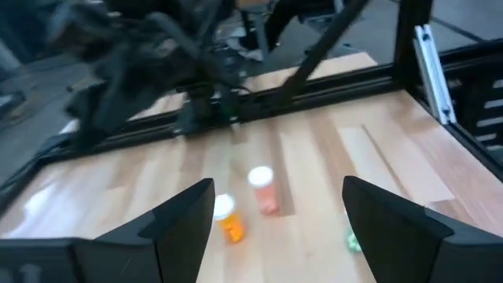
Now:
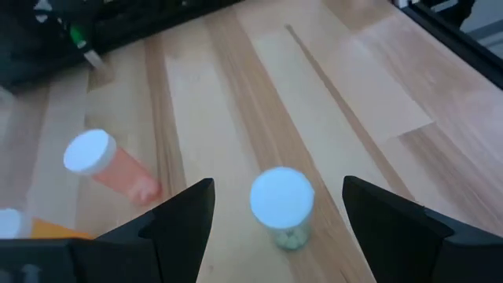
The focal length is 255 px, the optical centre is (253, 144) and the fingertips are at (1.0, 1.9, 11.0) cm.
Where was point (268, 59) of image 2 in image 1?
[348, 144]
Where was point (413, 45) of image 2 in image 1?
[448, 150]
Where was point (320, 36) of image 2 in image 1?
[384, 134]
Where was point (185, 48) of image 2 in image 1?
[292, 128]
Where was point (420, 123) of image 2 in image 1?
[446, 196]
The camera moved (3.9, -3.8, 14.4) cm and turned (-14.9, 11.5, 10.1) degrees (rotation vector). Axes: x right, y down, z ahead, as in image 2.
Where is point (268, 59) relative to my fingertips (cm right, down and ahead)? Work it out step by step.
Same point in image 1: (348, 144)
Lens distortion: small
Without the rotation = (348, 144) rotated by (14.9, -11.5, -10.1) degrees = (288, 66)
Shift in x = 288 - 268 = 20 px
Pixels from centre = 288 - 253 = 35 px
Depth = (focal length · move right - pixels from centre · move ahead) / shift = (255 · 3.9 - 35 · 14.4) / 20 = (994.5 - 504) / 20 = 490.5 / 20 = 24.5 cm
Right of the camera = (x - centre x) · depth / focal length = (268 - 253) · 24.5 / 255 = 1.4 cm
Down from the camera = (y - centre y) · depth / focal length = (59 - 144) · 24.5 / 255 = -8.2 cm
Offset = (right, down, depth) - fingertips = (1.4, -8.2, 24.5) - (1.0, 1.9, 11.0) = (0.4, -10.1, 13.5) cm
Would the fingertips close on that exact spot? no
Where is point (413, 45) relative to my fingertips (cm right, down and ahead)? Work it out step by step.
Same point in image 1: (448, 150)
Lens distortion: small
Without the rotation = (448, 150) rotated by (14.9, -11.5, -10.1) degrees = (376, 58)
Shift in x = 376 - 413 = -37 px
Pixels from centre = 376 - 253 = 123 px
Depth = (focal length · move right - pixels from centre · move ahead) / shift = (255 · 3.9 - 123 · 14.4) / (-37) = (994.5 - 1771.2) / (-37) = -776.7 / (-37) = 21.0 cm
Right of the camera = (x - centre x) · depth / focal length = (413 - 253) · 21.0 / 255 = 13.2 cm
Down from the camera = (y - centre y) · depth / focal length = (45 - 144) · 21.0 / 255 = -8.2 cm
Offset = (right, down, depth) - fingertips = (13.2, -8.2, 21.0) - (1.0, 1.9, 11.0) = (12.2, -10.1, 10.0) cm
Would the fingertips close on that exact spot? no
